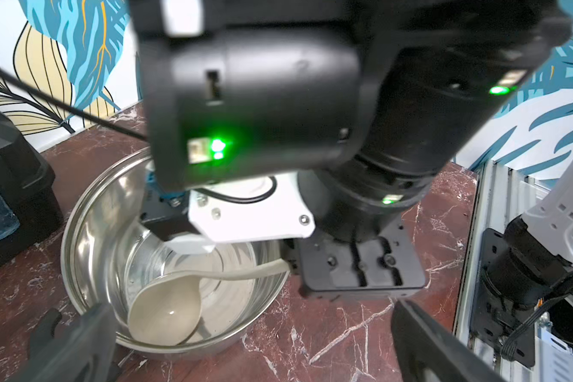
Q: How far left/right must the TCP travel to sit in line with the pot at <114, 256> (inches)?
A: Best guess: 7.1in to the left.
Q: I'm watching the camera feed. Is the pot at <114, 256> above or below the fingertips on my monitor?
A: The pot at <114, 256> appears above the fingertips in the image.
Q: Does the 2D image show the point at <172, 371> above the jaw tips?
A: No.
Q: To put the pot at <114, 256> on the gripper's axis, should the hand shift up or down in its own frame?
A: The gripper should go down.
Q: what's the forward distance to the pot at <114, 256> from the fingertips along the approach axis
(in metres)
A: Still 0.216m.
